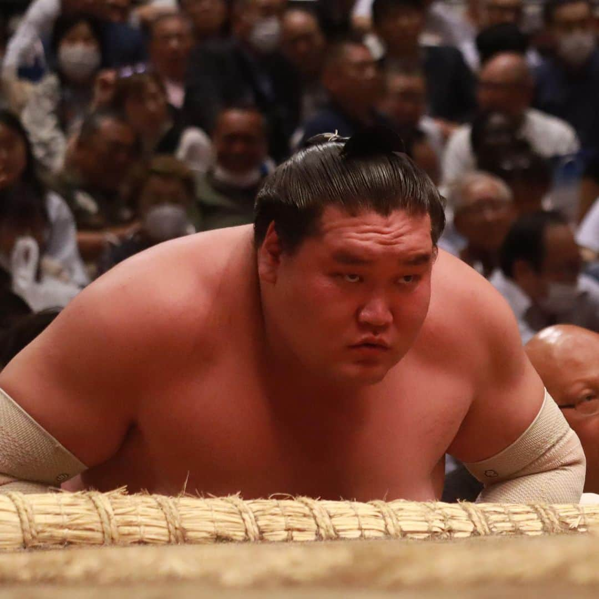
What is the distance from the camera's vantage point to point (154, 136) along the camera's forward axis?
7.73 meters

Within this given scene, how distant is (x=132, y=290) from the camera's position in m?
2.77

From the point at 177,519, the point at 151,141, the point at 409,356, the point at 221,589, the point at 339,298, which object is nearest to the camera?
the point at 221,589

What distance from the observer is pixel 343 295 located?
8.25ft

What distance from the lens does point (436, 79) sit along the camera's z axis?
8.91m

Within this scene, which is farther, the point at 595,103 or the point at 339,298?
the point at 595,103

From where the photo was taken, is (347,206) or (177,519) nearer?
(177,519)

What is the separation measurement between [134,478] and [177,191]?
11.9 ft

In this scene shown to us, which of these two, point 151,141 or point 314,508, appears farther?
point 151,141

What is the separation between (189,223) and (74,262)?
0.37 metres

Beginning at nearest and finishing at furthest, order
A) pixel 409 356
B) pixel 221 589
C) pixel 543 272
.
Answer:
1. pixel 221 589
2. pixel 409 356
3. pixel 543 272

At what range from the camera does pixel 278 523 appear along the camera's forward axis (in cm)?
213

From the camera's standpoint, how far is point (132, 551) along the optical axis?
1.52 metres

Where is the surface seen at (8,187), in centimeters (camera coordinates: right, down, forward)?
(-84, -32, 614)

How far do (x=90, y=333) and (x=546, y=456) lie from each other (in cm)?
77

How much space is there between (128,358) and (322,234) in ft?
1.13

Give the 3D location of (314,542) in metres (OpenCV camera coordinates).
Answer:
(0.01, 0.24, 2.09)

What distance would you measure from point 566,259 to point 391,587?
4742 millimetres

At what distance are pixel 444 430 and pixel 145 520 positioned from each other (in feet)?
3.26

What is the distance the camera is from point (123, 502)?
6.97ft

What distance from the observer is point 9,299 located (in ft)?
16.3

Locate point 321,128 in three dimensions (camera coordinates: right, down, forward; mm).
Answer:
(76, -592, 7402)

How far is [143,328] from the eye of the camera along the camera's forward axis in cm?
273
